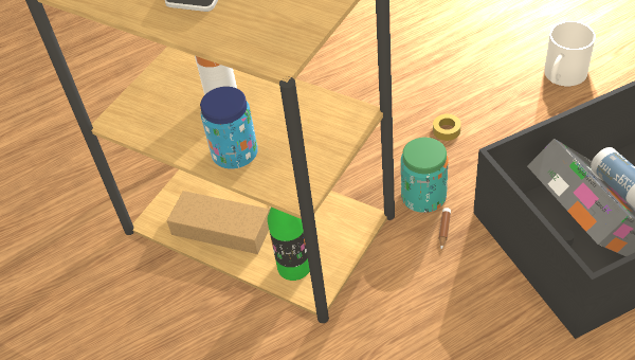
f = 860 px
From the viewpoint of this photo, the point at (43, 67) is 193 centimetres away.
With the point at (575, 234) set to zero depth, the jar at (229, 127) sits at -27 centimetres.
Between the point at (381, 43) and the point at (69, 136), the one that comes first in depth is the point at (381, 43).
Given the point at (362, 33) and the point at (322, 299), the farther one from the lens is the point at (362, 33).
